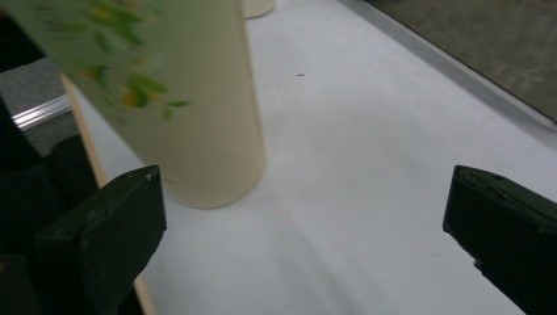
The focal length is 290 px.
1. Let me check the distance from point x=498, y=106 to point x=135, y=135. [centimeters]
26.3cm
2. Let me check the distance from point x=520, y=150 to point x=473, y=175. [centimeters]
17.8cm
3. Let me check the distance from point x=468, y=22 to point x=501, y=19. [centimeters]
2.4cm
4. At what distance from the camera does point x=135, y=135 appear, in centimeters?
12.4cm
